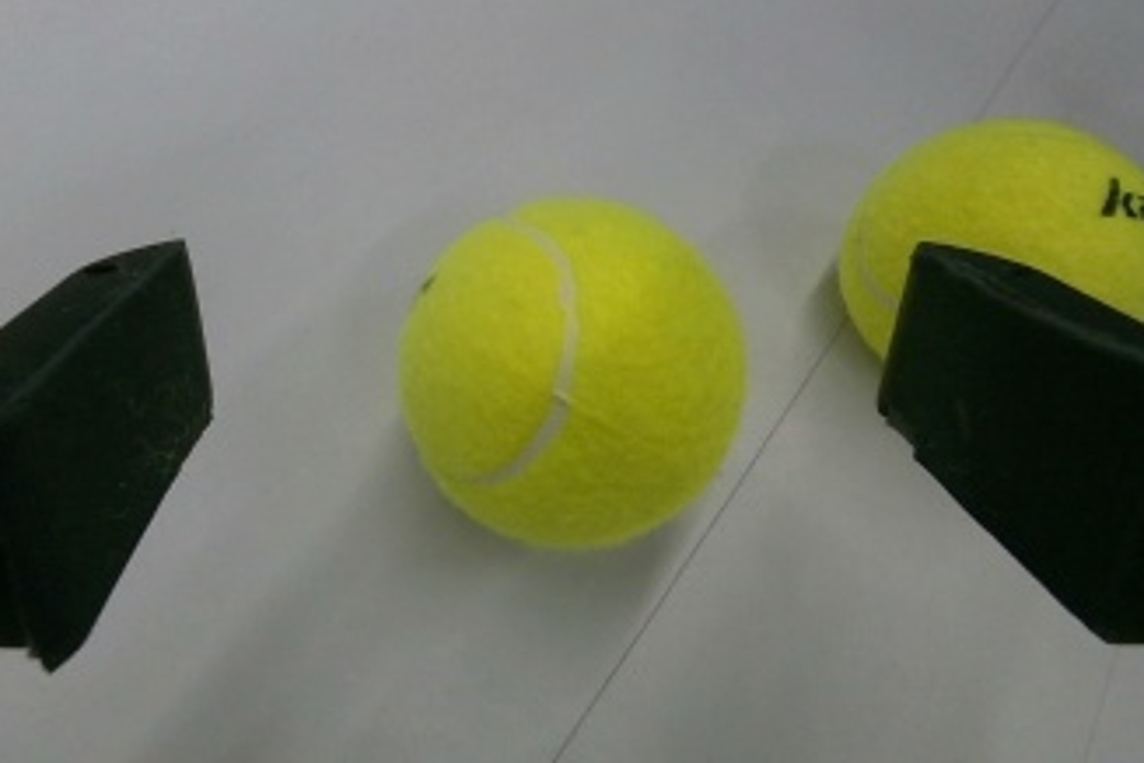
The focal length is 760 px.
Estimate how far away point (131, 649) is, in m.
0.14
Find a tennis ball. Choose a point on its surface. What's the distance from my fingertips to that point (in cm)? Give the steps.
Where the fingertips would meet: at (529, 310), depth ≈ 10.8 cm
Tennis ball: at (572, 348), depth ≈ 11.8 cm
Ahead = object depth - fingertip depth = 11.8 - 10.8 = 1.0 cm
Right of the fingertips ≈ 0.7 cm
Down from the fingertips ≈ 0.5 cm
Total distance = sqrt(ahead^2 + right^2 + down^2) = sqrt(1.0^2 + 0.7^2 + 0.5^2) = 1.3 cm
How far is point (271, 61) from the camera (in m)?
0.22
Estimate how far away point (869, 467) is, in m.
0.19
